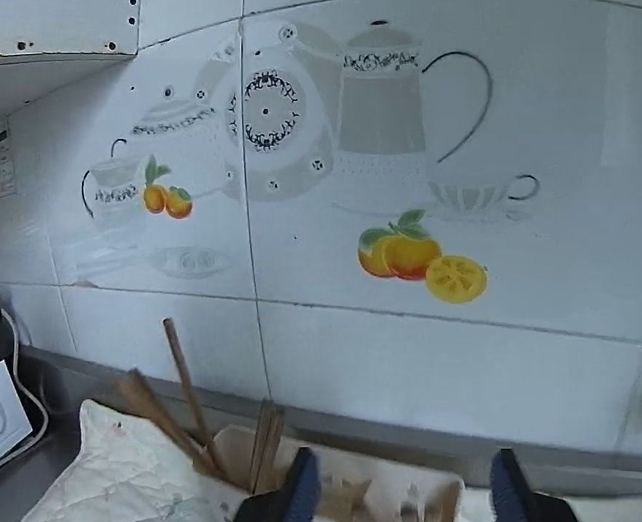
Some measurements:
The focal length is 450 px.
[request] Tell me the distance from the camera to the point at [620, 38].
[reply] 22.9 centimeters.
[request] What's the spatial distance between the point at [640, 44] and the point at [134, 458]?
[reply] 65.1 centimeters.
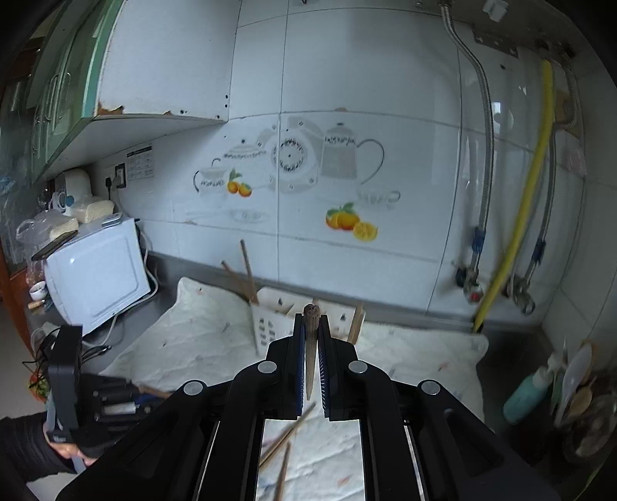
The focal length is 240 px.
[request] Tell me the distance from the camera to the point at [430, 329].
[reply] 42.0 centimeters.
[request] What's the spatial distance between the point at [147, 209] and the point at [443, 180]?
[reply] 78.1 centimeters.
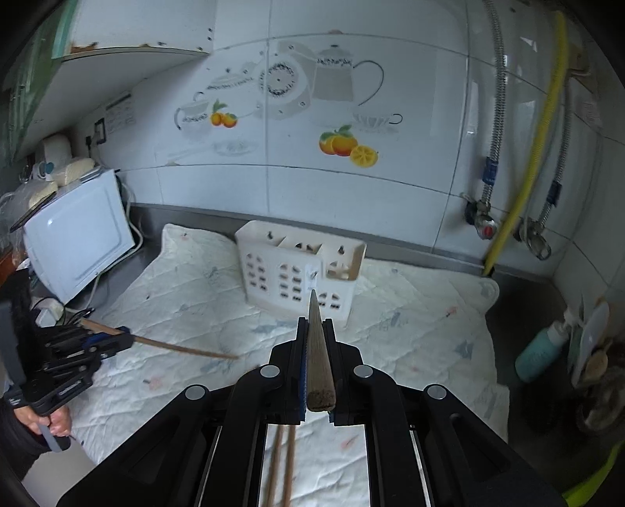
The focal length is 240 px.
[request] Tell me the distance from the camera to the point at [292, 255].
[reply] 32.9 centimeters.
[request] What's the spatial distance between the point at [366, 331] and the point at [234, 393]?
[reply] 35.7 centimeters.
